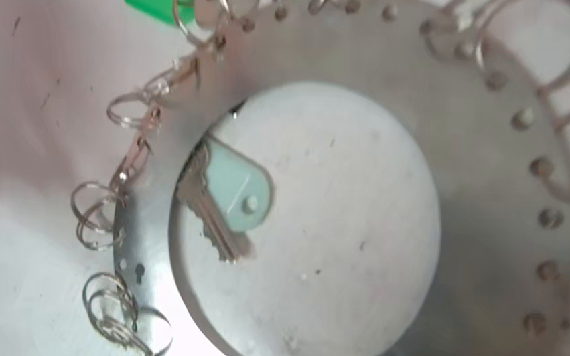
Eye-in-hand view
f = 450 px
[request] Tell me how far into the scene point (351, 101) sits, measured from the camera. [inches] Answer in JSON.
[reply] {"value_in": 6}
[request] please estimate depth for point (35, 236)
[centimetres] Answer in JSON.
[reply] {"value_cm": 19}
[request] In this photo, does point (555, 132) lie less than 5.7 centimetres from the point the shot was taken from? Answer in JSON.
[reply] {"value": false}
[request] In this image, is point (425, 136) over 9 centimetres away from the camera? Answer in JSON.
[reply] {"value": true}
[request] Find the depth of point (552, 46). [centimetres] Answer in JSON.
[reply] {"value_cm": 13}
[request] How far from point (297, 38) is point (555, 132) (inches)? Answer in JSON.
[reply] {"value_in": 3}
